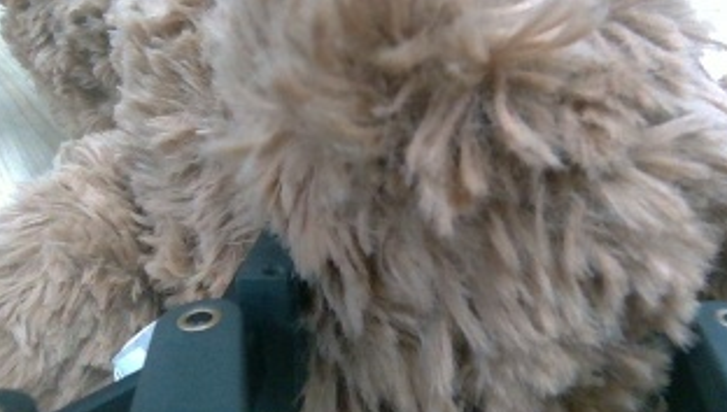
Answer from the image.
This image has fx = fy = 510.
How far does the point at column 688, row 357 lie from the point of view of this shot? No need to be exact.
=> 64mm
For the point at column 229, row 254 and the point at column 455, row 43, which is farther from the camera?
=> the point at column 229, row 254
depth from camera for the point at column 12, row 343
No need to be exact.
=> 99mm
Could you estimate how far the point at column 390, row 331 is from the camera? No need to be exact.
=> 70mm
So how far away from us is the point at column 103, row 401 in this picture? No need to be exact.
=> 67mm
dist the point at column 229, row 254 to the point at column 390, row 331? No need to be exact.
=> 39mm
